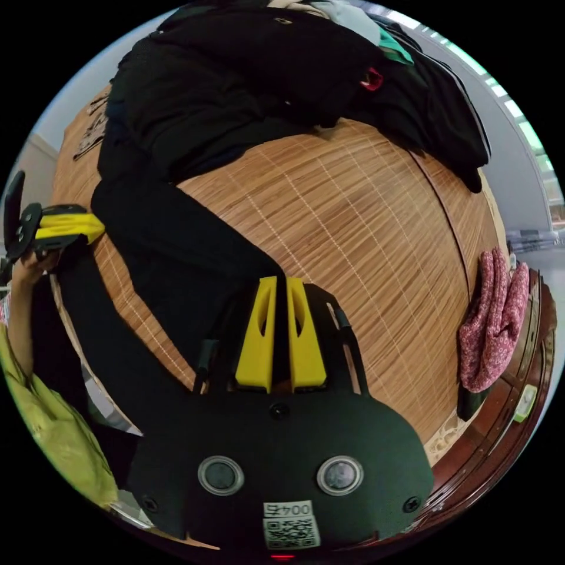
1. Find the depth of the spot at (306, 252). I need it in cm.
21.3 centimeters
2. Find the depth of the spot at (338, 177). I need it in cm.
21.8 centimeters
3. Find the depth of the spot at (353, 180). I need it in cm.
22.2 centimeters
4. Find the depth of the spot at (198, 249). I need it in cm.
18.2 centimeters
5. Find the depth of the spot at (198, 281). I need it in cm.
18.4 centimeters
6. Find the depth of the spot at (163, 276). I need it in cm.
17.4 centimeters
